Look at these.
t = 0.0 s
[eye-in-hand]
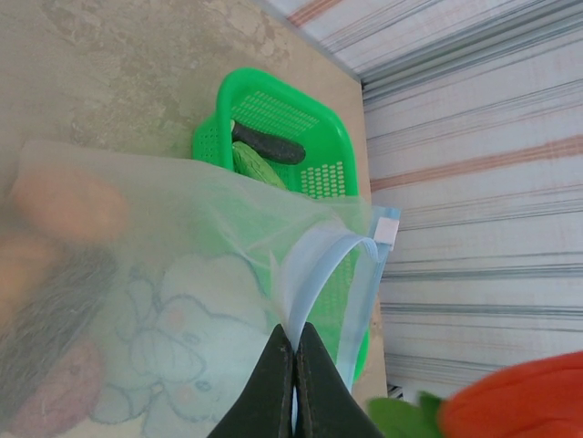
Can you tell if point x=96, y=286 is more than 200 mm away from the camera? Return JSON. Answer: {"estimate": true}
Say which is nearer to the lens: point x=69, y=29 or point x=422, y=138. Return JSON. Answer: {"estimate": "point x=69, y=29"}
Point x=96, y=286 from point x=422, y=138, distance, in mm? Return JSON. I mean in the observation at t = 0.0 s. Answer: {"estimate_mm": 734}
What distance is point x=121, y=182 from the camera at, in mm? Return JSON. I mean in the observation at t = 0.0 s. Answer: {"estimate_mm": 346}
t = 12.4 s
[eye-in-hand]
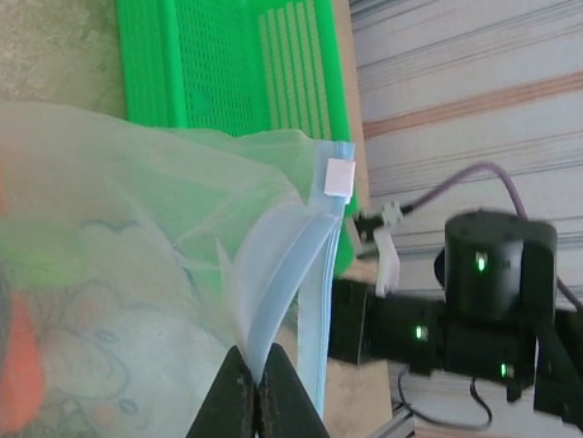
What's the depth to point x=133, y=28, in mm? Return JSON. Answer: {"estimate_mm": 394}
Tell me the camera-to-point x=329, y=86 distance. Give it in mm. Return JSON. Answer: {"estimate_mm": 549}
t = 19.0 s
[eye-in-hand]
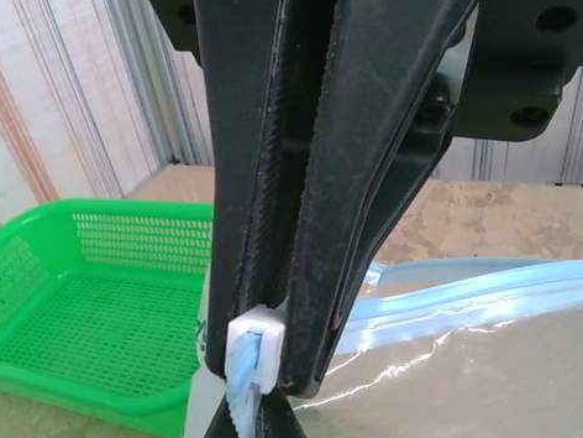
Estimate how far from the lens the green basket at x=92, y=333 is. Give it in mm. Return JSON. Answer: {"estimate_mm": 528}
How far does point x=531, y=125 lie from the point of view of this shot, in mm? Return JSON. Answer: {"estimate_mm": 122}
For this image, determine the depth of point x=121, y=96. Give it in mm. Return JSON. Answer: {"estimate_mm": 818}
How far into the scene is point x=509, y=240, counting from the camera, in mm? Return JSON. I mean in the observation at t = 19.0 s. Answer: {"estimate_mm": 578}
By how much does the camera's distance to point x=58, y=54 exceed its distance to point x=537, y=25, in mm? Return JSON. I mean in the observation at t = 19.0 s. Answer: {"estimate_mm": 586}
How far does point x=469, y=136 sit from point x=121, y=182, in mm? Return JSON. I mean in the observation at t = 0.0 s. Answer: {"estimate_mm": 698}
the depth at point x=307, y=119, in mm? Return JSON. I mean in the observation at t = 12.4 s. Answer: {"estimate_mm": 559}
